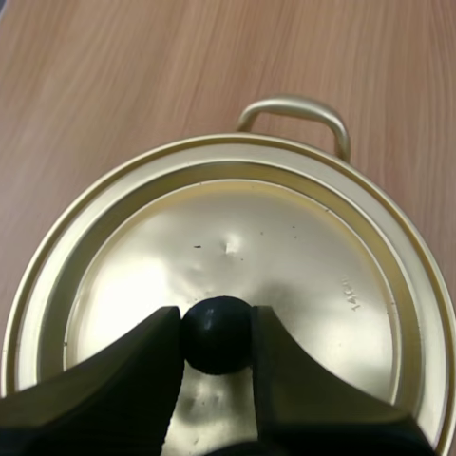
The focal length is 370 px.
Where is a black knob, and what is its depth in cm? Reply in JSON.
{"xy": [217, 327], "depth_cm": 11.5}
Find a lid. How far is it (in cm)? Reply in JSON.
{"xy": [265, 220], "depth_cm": 15.4}
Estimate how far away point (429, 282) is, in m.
0.14
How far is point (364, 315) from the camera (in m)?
0.14
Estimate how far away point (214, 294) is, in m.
0.15
